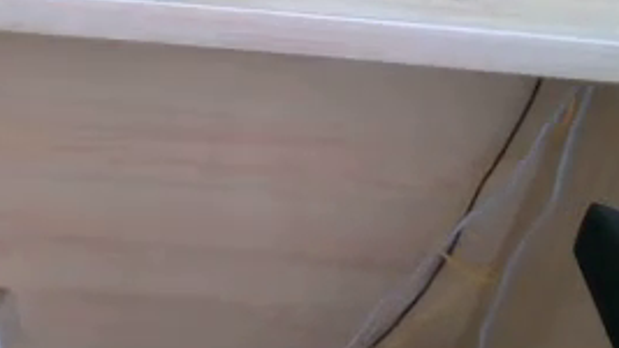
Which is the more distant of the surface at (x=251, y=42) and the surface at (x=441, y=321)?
The surface at (x=441, y=321)
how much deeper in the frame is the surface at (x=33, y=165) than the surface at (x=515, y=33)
60.3 centimeters
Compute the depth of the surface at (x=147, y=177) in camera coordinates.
95.8 centimeters
